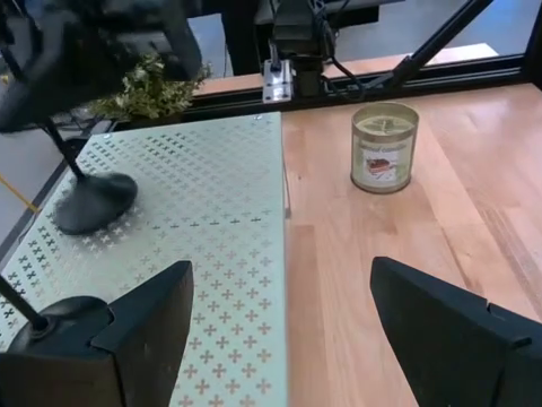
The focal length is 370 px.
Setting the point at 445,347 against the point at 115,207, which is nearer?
the point at 445,347

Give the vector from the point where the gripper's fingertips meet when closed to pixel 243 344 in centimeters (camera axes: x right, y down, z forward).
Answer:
(-1.8, 5.9, 9.4)

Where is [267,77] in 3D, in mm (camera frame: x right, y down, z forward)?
(-9, -250, 728)

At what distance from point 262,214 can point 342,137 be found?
0.347m

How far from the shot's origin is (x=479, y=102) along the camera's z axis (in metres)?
0.611

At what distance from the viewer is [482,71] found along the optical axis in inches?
25.55

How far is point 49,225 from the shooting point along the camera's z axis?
29.7cm

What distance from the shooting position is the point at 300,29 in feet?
1.861

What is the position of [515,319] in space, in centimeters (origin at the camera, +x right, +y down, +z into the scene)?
(4.5, 2.1, 7.0)

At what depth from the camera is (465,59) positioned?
699 mm

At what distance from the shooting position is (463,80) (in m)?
0.636

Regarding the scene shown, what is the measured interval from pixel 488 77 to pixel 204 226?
591 mm

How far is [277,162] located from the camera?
1.068 feet

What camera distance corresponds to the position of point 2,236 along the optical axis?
1794mm

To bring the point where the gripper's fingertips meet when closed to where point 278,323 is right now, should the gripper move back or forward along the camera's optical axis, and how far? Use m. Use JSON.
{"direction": "forward", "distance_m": 0.101}

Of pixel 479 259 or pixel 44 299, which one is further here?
pixel 479 259

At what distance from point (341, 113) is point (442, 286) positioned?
0.586 metres

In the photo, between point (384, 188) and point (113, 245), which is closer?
point (113, 245)

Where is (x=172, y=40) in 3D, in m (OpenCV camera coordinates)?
(-0.060, -0.098, 0.217)

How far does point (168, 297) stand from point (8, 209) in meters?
2.372

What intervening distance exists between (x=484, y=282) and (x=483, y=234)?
0.065 meters

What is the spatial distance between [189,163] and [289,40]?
0.336m

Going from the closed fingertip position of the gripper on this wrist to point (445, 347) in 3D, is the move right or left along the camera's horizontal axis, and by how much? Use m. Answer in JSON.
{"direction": "right", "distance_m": 0.033}

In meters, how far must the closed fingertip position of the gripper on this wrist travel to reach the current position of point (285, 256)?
0.142

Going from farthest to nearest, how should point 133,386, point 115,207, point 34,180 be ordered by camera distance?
1. point 34,180
2. point 115,207
3. point 133,386

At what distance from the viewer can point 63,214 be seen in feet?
0.993

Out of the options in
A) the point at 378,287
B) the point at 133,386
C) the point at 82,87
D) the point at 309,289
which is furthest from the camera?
the point at 309,289
